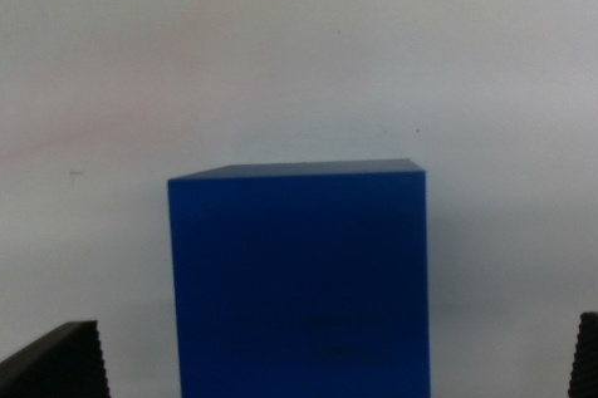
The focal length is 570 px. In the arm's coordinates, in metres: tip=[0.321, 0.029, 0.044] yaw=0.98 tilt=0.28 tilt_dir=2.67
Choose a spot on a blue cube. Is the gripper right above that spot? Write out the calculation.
Blue cube: pixel (299, 291)
Spot straight below the gripper: (348, 362)
Offset right in the picture ≈ -0.010 m
Offset up in the picture ≈ 0.016 m
Picture right, in the arm's axes = (cos(yaw), sin(yaw)) = (cos(0.98), sin(0.98)) = (0.557, 0.830)
Picture up, in the arm's axes = (-sin(yaw), cos(yaw)) = (-0.830, 0.557)
Move = offset right * picture right + offset up * picture up = -0.010 * (0.557, 0.830) + 0.016 * (-0.830, 0.557) = (-0.019, 0.001) m
Target = tip + move = (0.321, 0.029) + (-0.019, 0.001) = (0.302, 0.030) m
Distance to move = sqrt((-0.019)^2 + 0.001^2) = 0.019 m
Lined up (within 0.02 m)? 0.019 < 0.02, so yes
